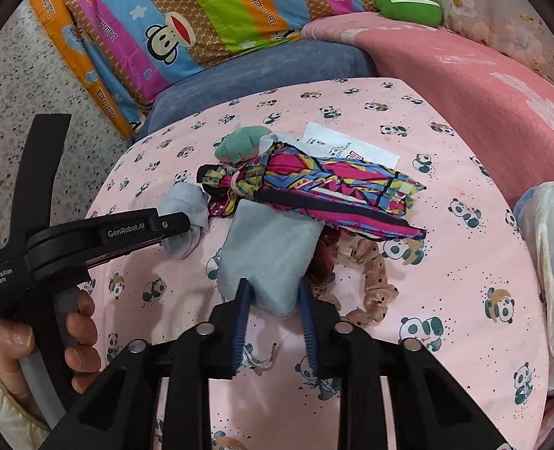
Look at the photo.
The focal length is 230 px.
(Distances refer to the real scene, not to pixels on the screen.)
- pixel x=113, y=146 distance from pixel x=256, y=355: 82.8 cm
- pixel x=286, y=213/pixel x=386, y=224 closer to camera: pixel x=386, y=224
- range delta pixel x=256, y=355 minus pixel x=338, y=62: -39.4 cm
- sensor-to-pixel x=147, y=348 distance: 6.2 cm
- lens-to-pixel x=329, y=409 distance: 10.9 cm
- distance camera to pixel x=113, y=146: 62.1 cm
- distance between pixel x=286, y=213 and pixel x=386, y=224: 6.4 cm
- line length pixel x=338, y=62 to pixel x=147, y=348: 74.6 cm
